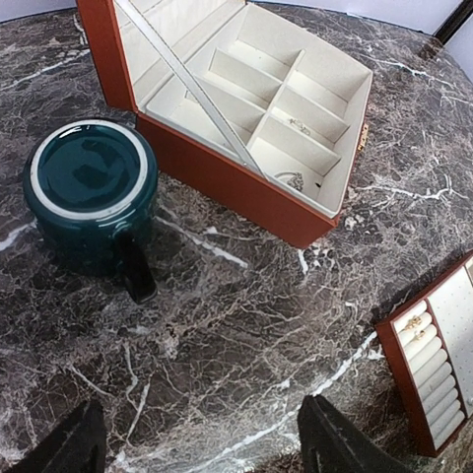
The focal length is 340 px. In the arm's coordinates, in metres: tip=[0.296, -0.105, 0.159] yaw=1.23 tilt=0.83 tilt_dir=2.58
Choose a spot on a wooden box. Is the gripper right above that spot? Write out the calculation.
Wooden box: at (248, 105)
Where the gripper would land: (157, 389)
Offset right in the picture ≈ 0.074 m
Offset up in the picture ≈ 0.235 m
Picture right, in the arm's axes = (cos(yaw), sin(yaw)) = (cos(1.23), sin(1.23)) = (0.334, 0.942)
Picture up, in the arm's axes = (-sin(yaw), cos(yaw)) = (-0.942, 0.334)
Move = offset right * picture right + offset up * picture up = 0.074 * (0.334, 0.942) + 0.235 * (-0.942, 0.334) = (-0.197, 0.148) m
Target = tip + move = (0.296, -0.105) + (-0.197, 0.148) = (0.099, 0.043) m
Distance to move = sqrt((-0.197)^2 + 0.148^2) = 0.246 m
Lined up (within 0.02 m)? 0.246 >= 0.02, so no
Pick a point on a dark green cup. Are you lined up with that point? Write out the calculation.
Dark green cup: at (91, 174)
Where the gripper would land: (157, 389)
Offset right in the picture ≈ -0.047 m
Offset up in the picture ≈ 0.119 m
Picture right, in the arm's axes = (cos(yaw), sin(yaw)) = (cos(1.23), sin(1.23)) = (0.334, 0.942)
Picture up, in the arm's axes = (-sin(yaw), cos(yaw)) = (-0.942, 0.334)
Move = offset right * picture right + offset up * picture up = -0.047 * (0.334, 0.942) + 0.119 * (-0.942, 0.334) = (-0.128, -0.005) m
Target = tip + move = (0.296, -0.105) + (-0.128, -0.005) = (0.168, -0.110) m
Distance to move = sqrt((-0.128)^2 + (-0.005)^2) = 0.128 m
Lined up (within 0.02 m)? 0.128 >= 0.02, so no
